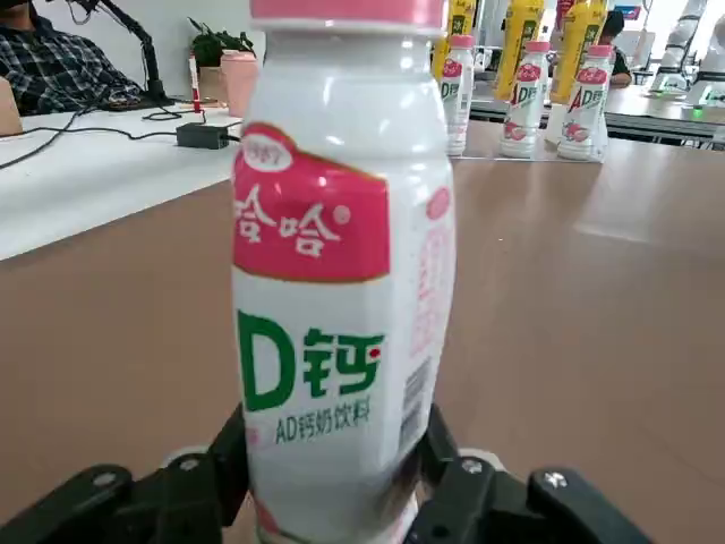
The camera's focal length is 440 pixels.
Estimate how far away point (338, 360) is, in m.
0.091
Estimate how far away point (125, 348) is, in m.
0.277
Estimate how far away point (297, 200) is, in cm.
7.9
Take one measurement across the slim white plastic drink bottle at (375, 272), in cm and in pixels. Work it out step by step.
Actual span: about 5.0 cm
Edges: (232, 272), (453, 272)
Span in pixels = 453 - 232 = 221 px
